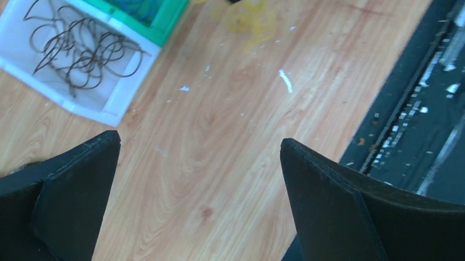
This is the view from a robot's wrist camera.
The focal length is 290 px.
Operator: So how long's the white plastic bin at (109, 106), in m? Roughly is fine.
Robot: 0.19
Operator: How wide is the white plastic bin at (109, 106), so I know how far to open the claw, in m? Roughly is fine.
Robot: 0.12
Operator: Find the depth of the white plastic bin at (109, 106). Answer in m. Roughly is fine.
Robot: 0.36
